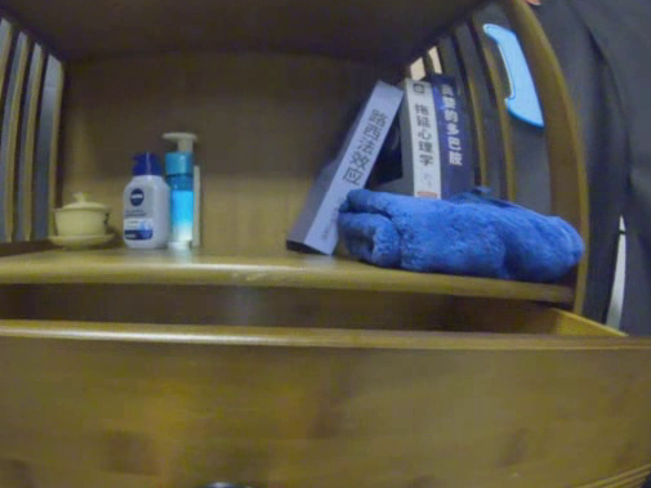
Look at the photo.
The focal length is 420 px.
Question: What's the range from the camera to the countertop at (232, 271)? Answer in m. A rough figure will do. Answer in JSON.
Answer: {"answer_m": 0.24}

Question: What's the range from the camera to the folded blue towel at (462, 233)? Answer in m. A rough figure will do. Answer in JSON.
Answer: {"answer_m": 0.28}

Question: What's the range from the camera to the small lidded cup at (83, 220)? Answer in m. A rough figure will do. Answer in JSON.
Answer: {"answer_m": 0.45}

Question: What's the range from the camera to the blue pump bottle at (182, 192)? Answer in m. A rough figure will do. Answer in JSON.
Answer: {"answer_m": 0.51}

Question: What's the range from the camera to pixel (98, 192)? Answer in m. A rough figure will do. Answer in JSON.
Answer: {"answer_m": 0.55}

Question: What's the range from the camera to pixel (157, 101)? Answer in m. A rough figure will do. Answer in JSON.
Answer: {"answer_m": 0.57}

